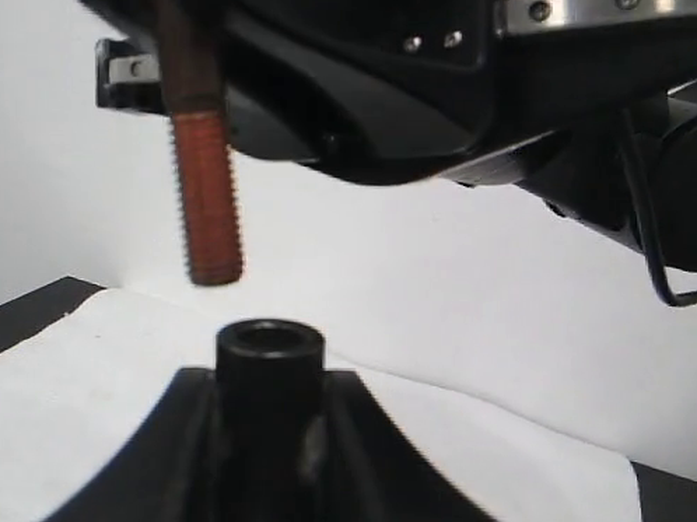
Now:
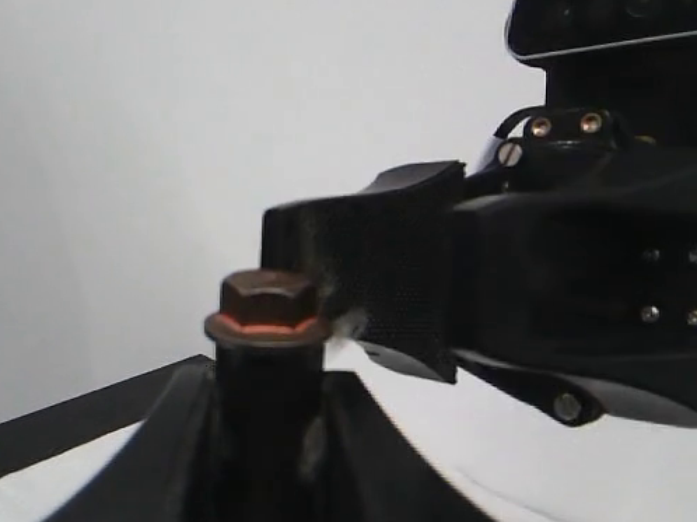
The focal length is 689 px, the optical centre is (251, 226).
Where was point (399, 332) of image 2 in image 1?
moved
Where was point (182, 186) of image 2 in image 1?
[22, 101]
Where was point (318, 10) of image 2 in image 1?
out of view
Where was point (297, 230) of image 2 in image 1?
moved
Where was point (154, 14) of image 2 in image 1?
out of view
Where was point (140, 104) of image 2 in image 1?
out of view
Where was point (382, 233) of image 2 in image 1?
moved
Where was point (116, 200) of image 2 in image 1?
out of view
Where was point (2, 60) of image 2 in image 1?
out of view
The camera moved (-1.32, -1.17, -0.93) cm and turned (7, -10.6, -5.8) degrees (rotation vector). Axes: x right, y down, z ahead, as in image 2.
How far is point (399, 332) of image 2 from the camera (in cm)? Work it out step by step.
Same point in image 1: it moved, so can't triangulate
Estimated depth ≈ 15.0 cm
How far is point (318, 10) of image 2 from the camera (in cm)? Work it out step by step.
Same point in image 1: out of view, so can't triangulate
Estimated depth ≈ 67.5 cm
